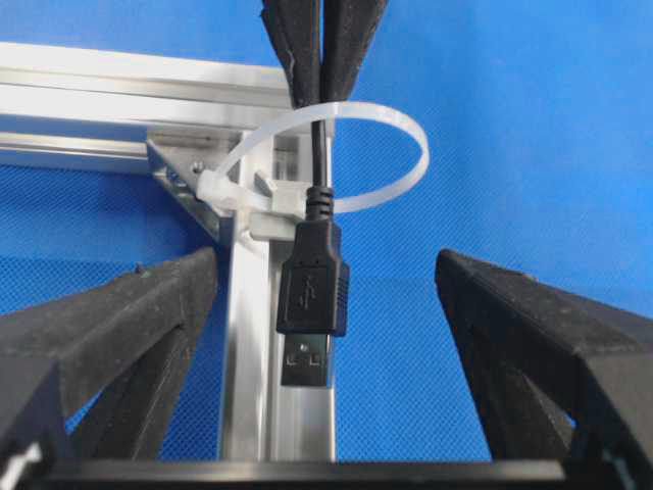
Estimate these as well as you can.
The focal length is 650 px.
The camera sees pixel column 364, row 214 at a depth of 23 centimetres.
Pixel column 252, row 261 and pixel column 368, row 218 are 6 centimetres apart.
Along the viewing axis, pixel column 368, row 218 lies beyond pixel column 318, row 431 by 7 centimetres.
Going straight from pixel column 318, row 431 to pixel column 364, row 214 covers 9 centimetres.
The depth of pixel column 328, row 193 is 16 centimetres.
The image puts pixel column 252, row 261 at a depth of 19 centimetres.
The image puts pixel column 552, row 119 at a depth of 27 centimetres.
